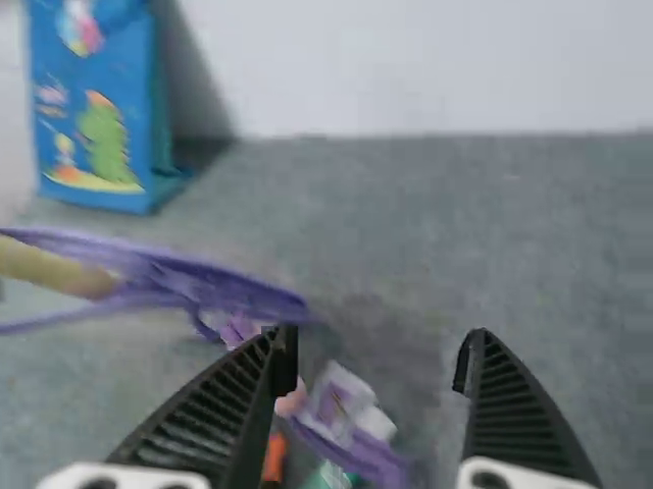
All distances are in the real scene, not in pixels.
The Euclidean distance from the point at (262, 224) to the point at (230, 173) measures 4 inches.
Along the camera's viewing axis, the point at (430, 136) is 18 inches out.
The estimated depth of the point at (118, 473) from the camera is 3 inches.
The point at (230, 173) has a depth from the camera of 20 inches.
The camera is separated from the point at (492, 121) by 17 inches.
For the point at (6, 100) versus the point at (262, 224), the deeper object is the point at (6, 100).
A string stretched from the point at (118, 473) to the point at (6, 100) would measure 31 inches.
